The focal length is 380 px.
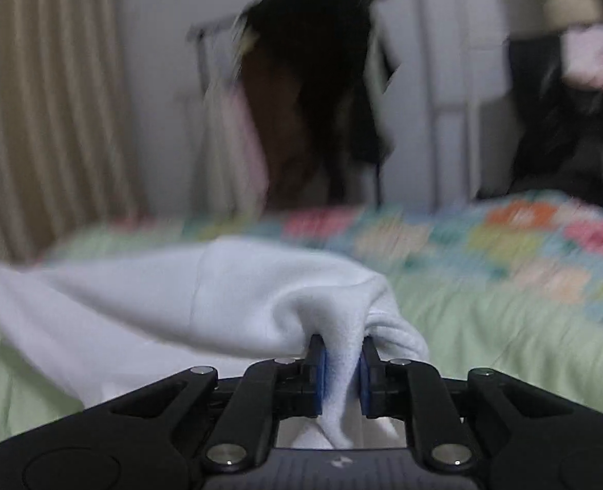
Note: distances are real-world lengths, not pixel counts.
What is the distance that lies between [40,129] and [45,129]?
28 mm

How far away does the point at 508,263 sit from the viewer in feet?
1.724

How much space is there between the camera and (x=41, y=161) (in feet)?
3.697

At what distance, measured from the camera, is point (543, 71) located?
71.9 cm

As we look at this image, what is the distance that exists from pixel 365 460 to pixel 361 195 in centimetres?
103.4

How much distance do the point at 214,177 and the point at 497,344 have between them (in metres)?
0.971

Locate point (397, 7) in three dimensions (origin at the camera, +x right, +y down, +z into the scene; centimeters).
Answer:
(29.4, -77.3, 103.5)

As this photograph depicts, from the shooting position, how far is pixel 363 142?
94.2 centimetres

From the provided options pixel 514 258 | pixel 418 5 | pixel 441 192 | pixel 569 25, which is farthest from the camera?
pixel 441 192

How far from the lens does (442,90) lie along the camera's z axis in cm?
110.6

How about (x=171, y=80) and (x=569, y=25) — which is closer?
(x=569, y=25)

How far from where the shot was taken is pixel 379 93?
0.931 meters

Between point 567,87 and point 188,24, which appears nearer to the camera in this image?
point 567,87

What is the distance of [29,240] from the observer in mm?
1094

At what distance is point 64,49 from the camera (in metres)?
1.116

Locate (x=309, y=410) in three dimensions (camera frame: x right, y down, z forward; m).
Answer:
(0.001, 0.041, 0.088)

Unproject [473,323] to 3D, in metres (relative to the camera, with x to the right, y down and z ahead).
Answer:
(0.163, 0.076, 0.332)

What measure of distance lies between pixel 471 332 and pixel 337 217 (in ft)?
1.677

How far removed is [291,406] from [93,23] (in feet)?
5.618

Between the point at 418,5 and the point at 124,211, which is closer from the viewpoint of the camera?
the point at 418,5

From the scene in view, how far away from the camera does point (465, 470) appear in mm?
48

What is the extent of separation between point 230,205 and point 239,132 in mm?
223

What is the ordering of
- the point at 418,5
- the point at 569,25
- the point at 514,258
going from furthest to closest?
the point at 418,5 → the point at 569,25 → the point at 514,258
